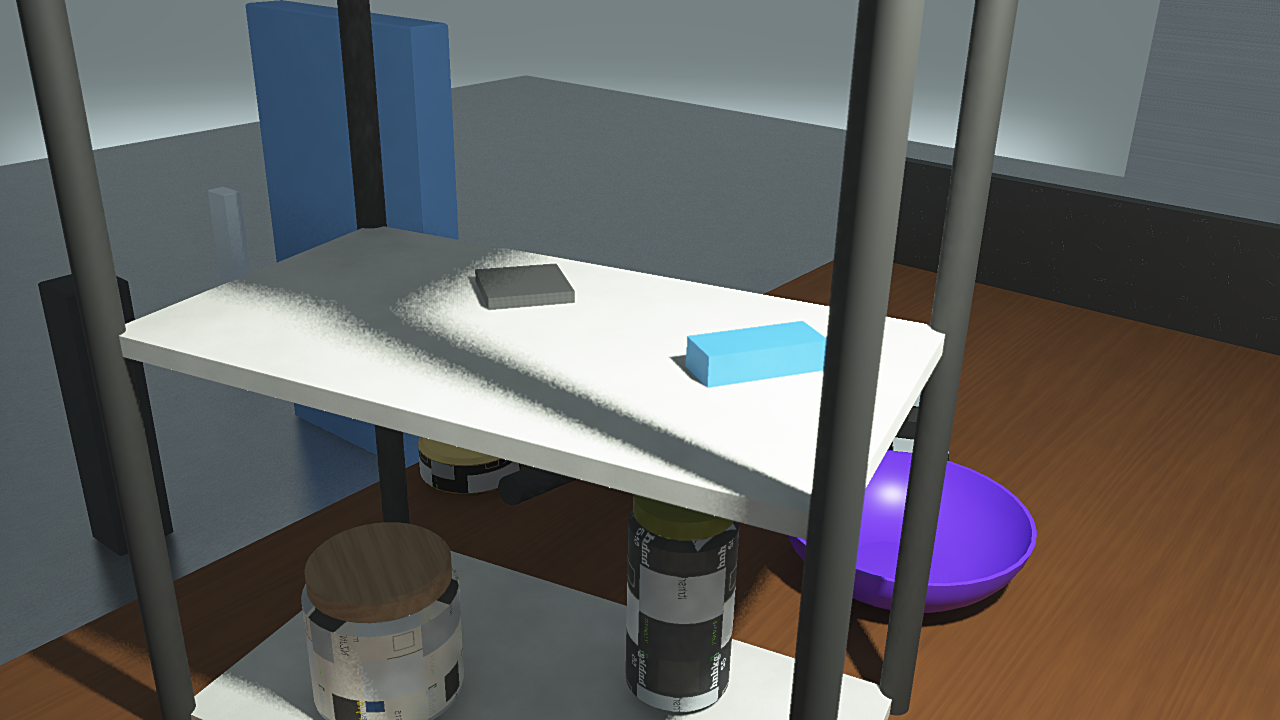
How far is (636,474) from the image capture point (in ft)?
1.429

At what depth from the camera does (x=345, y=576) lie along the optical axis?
0.613m

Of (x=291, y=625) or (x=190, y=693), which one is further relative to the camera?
(x=291, y=625)

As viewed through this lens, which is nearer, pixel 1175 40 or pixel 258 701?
pixel 258 701

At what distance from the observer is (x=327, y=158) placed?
7.222 feet

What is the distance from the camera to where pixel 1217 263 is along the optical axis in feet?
3.968

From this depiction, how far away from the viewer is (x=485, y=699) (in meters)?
0.661

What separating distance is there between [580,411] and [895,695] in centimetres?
31.8

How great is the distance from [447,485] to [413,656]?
28.9 cm

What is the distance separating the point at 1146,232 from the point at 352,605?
1022 mm

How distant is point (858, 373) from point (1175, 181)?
3795mm

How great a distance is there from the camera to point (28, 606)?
6.295ft

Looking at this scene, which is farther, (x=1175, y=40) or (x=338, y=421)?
(x=1175, y=40)

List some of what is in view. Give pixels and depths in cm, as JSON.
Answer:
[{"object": "block", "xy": [755, 353], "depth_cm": 50.6}, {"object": "jar", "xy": [679, 604], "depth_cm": 61.5}]

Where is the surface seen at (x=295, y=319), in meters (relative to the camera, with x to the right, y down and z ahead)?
(-0.180, -0.021, 0.570)

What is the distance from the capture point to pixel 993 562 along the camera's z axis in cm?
79.2

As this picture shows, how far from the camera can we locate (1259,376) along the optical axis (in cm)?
114.7

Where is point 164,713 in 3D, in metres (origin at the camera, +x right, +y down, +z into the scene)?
(-0.278, 0.207, 0.639)
